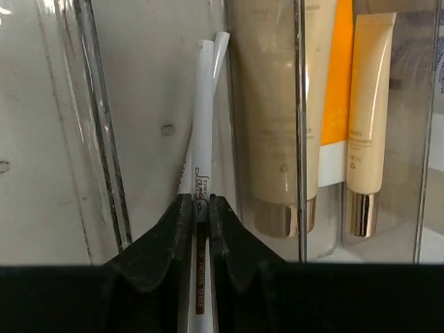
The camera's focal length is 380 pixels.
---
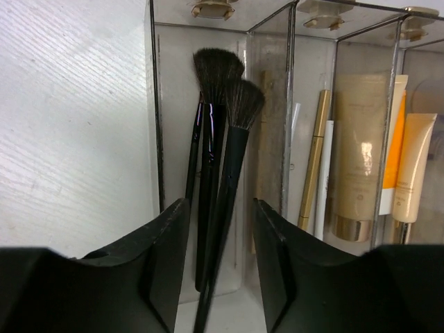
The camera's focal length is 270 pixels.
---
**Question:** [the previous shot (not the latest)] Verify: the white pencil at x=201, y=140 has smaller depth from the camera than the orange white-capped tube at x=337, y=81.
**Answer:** yes

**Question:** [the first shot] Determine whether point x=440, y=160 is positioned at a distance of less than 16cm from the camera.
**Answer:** no

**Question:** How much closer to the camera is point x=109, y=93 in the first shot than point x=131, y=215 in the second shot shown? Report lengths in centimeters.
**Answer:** 3.0cm

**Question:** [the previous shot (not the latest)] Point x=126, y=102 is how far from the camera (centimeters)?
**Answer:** 17.9cm

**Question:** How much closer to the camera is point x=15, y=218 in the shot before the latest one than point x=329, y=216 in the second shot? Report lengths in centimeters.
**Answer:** 8.0cm

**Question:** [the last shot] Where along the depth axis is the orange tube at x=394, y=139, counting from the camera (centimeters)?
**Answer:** 24.2cm

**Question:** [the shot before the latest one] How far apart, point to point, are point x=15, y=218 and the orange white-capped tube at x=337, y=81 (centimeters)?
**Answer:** 17.6cm

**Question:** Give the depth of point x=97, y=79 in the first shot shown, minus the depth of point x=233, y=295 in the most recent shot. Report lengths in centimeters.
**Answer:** -7.6cm

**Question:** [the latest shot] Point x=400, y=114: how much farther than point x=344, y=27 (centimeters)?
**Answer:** 4.7cm

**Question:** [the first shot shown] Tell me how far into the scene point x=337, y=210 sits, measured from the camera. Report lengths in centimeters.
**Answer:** 26.5cm

